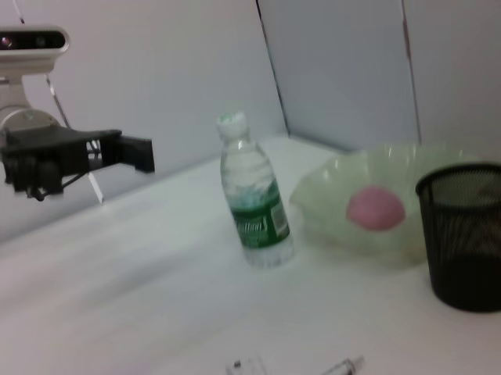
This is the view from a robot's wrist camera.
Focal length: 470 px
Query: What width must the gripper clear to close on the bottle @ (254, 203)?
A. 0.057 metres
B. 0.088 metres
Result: A. 0.057 metres
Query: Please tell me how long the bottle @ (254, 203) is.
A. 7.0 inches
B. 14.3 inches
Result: A. 7.0 inches
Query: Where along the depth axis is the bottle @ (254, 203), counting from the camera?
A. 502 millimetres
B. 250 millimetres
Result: A. 502 millimetres
